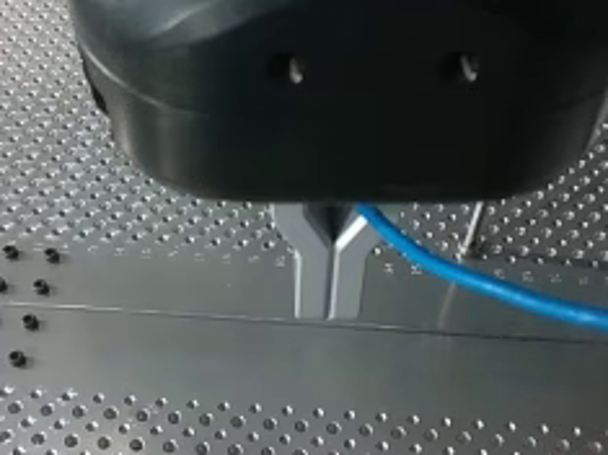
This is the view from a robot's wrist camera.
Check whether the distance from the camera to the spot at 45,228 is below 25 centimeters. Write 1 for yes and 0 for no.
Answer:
0
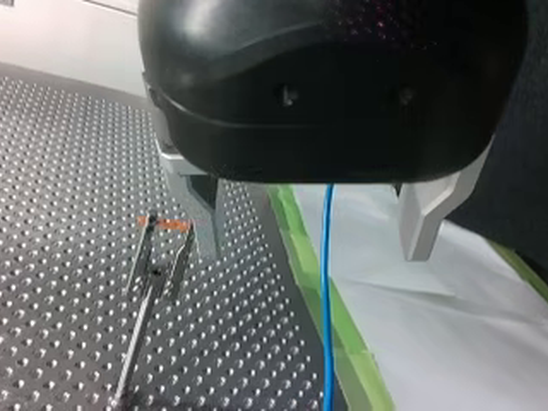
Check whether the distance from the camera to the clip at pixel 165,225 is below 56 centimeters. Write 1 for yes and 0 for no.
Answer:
1
